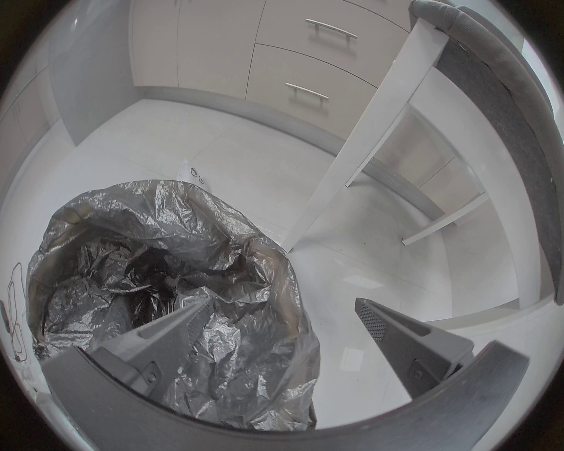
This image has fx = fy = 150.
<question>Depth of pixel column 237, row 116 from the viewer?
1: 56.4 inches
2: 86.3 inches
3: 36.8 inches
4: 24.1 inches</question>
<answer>4: 24.1 inches</answer>
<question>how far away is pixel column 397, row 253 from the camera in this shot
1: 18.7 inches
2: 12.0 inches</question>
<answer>1: 18.7 inches</answer>
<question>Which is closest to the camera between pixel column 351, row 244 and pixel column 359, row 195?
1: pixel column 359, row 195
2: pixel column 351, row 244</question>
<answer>2: pixel column 351, row 244</answer>
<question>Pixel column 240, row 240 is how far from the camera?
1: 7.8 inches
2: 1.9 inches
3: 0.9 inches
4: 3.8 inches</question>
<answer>4: 3.8 inches</answer>
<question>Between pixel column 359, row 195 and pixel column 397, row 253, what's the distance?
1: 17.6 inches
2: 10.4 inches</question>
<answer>2: 10.4 inches</answer>
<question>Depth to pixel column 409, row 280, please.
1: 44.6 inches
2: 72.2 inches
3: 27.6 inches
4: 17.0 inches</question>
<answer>4: 17.0 inches</answer>
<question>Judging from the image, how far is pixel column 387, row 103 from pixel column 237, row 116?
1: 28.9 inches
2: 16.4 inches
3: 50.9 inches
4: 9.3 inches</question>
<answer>1: 28.9 inches</answer>
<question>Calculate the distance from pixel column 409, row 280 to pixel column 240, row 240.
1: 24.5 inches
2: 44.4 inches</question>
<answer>1: 24.5 inches</answer>
